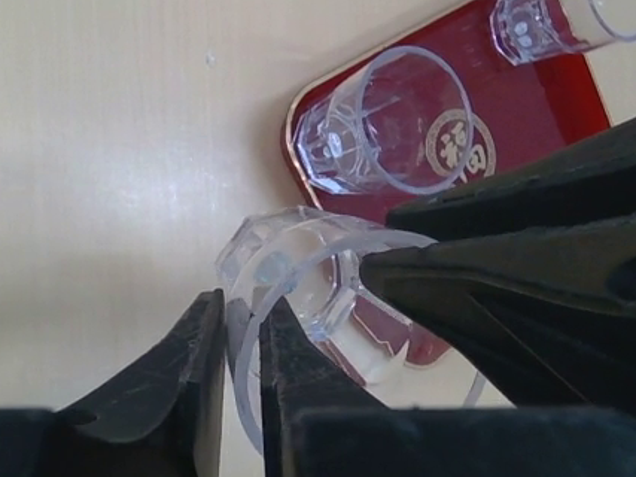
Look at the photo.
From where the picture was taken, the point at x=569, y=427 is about 3 cm away.
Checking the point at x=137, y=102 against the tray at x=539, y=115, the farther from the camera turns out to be the tray at x=539, y=115.
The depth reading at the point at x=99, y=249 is 25 cm.
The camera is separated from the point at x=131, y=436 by 6 cm.
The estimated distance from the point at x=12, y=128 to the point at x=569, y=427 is 25 cm.
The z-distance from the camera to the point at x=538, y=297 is 10 cm.
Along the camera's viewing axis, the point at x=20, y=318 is 23 cm out.
